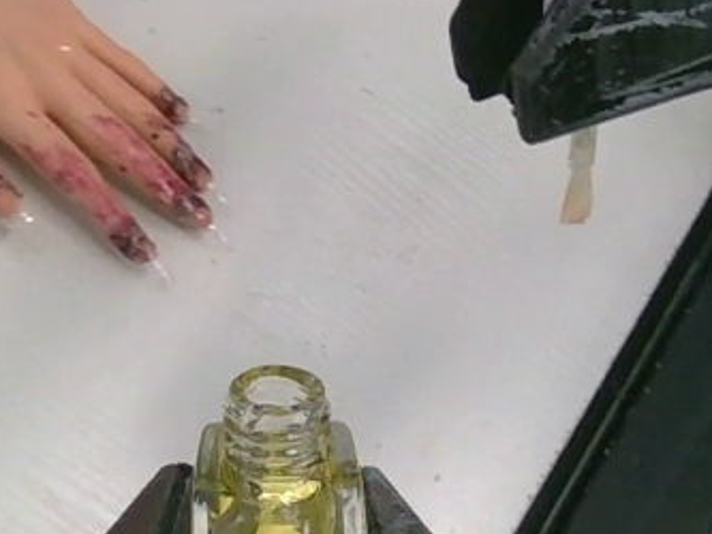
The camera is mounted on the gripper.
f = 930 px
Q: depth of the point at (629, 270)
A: 463 millimetres.
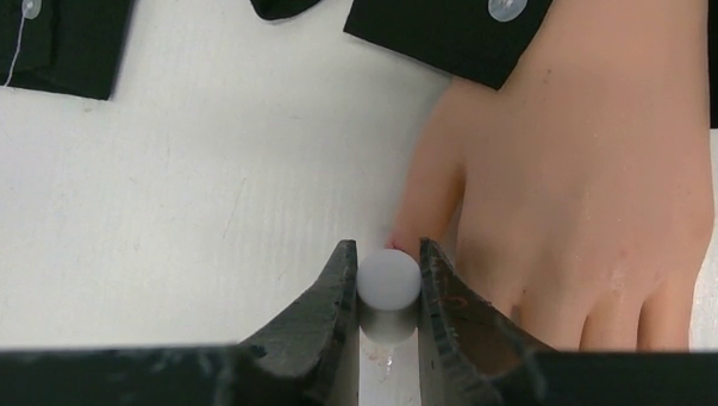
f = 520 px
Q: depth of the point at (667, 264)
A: 131 millimetres.
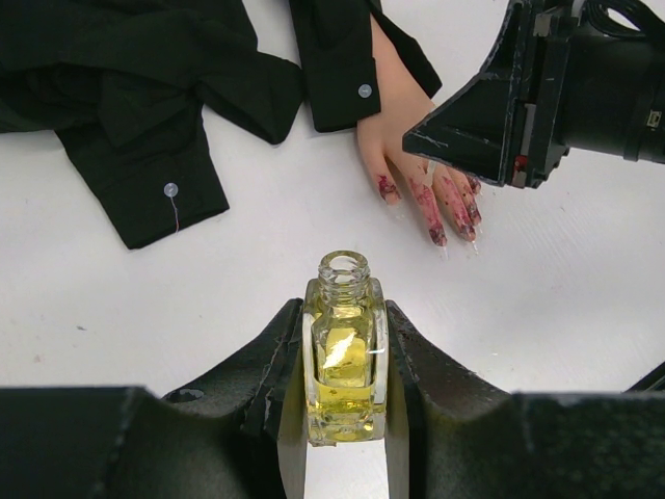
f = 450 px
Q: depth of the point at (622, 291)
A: 417 millimetres.
